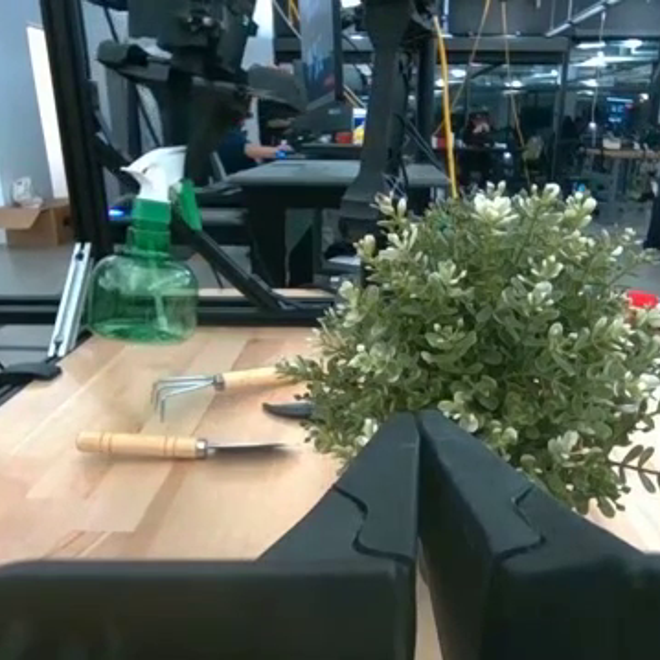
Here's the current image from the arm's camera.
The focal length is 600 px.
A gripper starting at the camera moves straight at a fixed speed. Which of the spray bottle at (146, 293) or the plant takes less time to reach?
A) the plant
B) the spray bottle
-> A
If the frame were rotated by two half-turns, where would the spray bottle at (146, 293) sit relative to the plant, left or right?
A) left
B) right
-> A
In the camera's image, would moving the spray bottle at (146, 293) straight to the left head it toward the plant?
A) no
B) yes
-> A
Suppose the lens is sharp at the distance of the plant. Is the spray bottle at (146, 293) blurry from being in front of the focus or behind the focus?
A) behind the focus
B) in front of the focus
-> A
